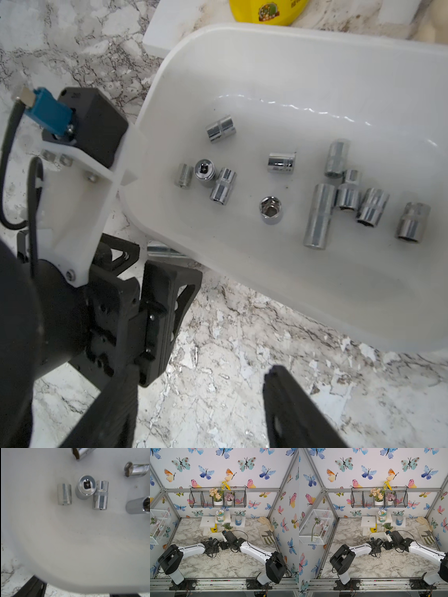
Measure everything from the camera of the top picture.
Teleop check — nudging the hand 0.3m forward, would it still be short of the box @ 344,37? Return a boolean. False
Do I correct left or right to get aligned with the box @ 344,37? Right.
